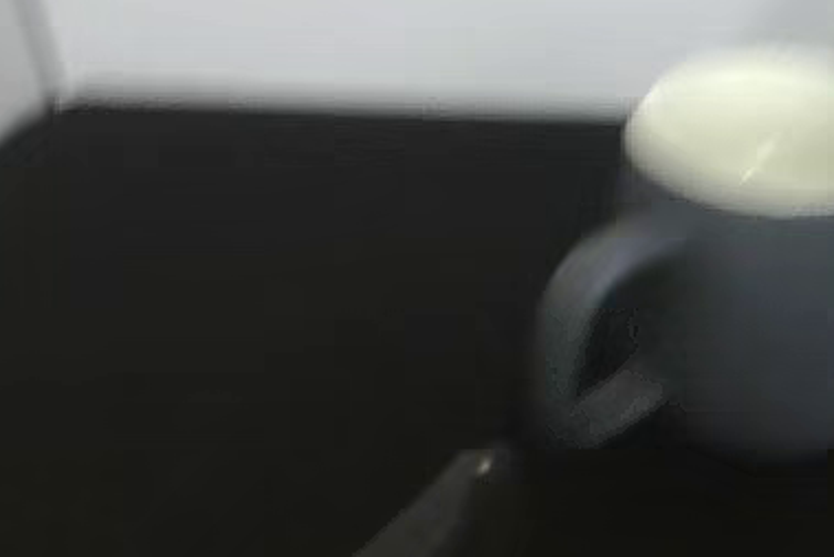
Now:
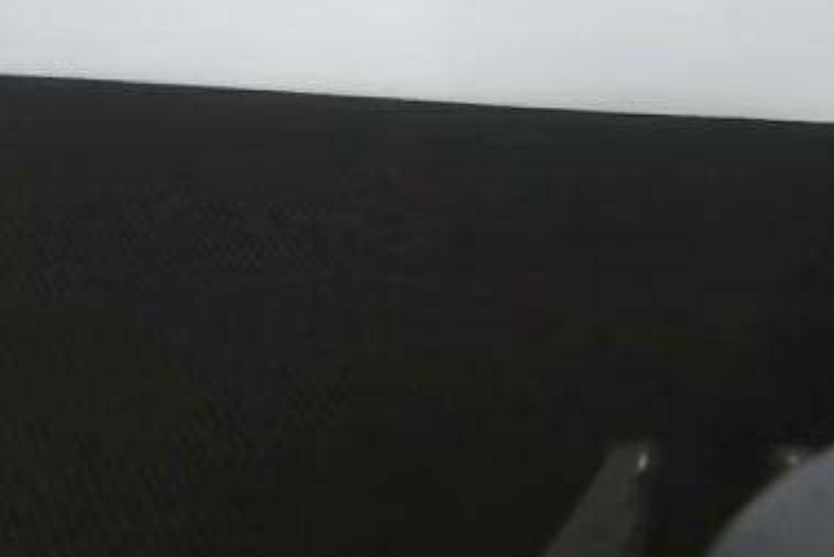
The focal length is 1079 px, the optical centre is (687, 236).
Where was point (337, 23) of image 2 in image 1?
[357, 63]
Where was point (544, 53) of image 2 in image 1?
[478, 78]
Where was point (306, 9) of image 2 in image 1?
[339, 56]
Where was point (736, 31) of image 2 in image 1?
[589, 64]
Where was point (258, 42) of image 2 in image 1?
[310, 76]
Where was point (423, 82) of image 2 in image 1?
[407, 96]
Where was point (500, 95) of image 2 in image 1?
[453, 103]
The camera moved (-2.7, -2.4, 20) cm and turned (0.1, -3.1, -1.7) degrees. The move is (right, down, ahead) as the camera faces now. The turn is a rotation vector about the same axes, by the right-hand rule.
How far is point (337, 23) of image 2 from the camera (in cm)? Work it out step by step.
In image 1: (357, 63)
Lens distortion: small
With the camera's turn undone = (357, 63) rotated by (-0.1, 3.1, 1.7) degrees = (425, 59)
Parallax in x = 425 − 337 = 88 px
Pixels from centre = 425 − 687 = -262 px
Depth = (focal length × move right − pixels from centre × move ahead) ÷ parallax = (1079 × (-2.7) − (-262) × 20) ÷ 88 = (-2913.3 − (-5240)) ÷ 88 = 2326.7 ÷ 88 = 26.4 cm
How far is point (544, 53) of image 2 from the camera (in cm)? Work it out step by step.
In image 1: (478, 78)
Lens distortion: small
With the camera's turn undone = (478, 78) rotated by (-0.1, 3.1, 1.7) degrees = (543, 76)
Parallax in y = 76 − 53 = 23 px
Pixels from centre = 76 − 236 = -160 px
Depth = (focal length × move down − pixels from centre × move ahead) ÷ parallax = (1079 × (-2.4) − (-160) × 20) ÷ 23 = (-2589.6 − (-3200)) ÷ 23 = 610.4 ÷ 23 = 26.5 cm
